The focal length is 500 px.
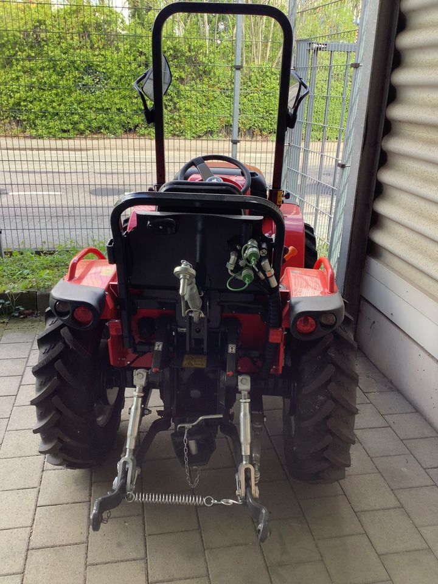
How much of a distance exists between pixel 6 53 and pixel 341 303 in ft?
13.9

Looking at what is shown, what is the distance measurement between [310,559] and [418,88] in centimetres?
278

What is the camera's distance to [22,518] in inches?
89.7

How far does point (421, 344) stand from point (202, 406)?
5.25 ft

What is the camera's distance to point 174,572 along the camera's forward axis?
2.05m

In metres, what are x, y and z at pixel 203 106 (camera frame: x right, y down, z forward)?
(-0.16, -1.87, 5.02)

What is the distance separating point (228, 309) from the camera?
209 centimetres

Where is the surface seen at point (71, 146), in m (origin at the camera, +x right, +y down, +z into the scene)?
(-1.51, -1.49, 5.09)

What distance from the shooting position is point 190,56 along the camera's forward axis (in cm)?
474

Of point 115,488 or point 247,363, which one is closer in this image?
point 115,488

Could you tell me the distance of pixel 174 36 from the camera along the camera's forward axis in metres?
4.64

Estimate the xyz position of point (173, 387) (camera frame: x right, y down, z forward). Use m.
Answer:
(-0.21, 0.44, 2.30)

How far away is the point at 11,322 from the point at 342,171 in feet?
9.80

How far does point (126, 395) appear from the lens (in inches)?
128

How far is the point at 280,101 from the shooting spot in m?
2.93

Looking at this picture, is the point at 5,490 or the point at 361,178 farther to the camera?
the point at 361,178

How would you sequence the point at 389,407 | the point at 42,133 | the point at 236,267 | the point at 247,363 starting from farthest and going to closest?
the point at 42,133
the point at 389,407
the point at 247,363
the point at 236,267

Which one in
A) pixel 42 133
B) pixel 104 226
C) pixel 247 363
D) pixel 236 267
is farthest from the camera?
pixel 104 226

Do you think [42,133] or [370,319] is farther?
[42,133]

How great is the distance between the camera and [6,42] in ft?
15.1

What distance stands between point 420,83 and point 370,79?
0.43 m

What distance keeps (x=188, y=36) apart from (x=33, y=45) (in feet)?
4.73

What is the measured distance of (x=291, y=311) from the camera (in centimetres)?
204
